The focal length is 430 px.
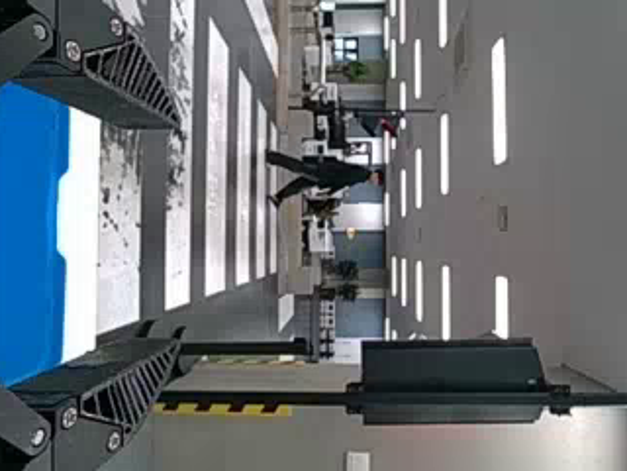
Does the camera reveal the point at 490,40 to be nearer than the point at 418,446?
No

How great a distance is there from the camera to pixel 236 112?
425.9 centimetres

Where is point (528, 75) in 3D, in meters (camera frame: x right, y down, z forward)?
(1.906, -1.420, 3.671)

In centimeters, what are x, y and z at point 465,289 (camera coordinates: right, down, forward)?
(205.1, 72.8, 564.5)

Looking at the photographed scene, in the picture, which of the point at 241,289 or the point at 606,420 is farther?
the point at 241,289

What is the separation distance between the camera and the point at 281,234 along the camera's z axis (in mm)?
7233

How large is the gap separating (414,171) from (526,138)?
5.813 m

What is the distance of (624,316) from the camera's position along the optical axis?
2.377 metres

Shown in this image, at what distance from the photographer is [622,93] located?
2.384m

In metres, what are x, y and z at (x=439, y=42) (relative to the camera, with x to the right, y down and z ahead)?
(2.160, -3.298, 7.116)

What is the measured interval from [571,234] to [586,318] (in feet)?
1.984

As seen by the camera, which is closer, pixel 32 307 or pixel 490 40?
pixel 32 307

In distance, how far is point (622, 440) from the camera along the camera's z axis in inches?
87.45

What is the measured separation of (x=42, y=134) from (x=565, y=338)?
3.474 m

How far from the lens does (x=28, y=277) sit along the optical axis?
0.408m

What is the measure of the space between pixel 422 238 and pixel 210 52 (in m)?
6.267

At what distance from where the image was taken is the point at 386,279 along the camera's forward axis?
1373.7 cm

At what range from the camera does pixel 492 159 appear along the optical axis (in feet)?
15.190

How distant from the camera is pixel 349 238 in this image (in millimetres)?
13992

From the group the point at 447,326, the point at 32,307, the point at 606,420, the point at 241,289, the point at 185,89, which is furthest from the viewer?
the point at 447,326

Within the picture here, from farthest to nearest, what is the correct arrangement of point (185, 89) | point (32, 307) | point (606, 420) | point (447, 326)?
point (447, 326) > point (185, 89) > point (606, 420) > point (32, 307)

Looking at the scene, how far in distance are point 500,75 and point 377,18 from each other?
941.6 cm

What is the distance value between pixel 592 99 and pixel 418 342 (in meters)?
2.141
